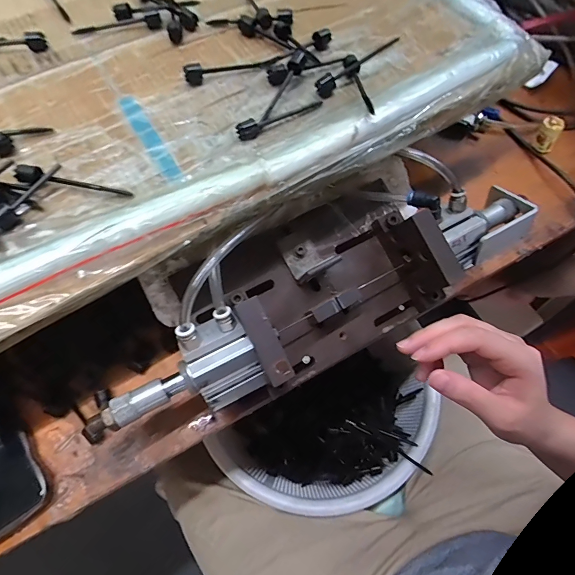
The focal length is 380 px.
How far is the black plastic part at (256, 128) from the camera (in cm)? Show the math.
Edge pixels: (237, 135), (321, 100)
True span ≈ 8.0 cm
Apparent span = √((321 - 237)² + (135 - 100)²) = 91 px
Distance = focal length × true span / apparent span = 380 × 8.0 / 91 = 33.4 cm
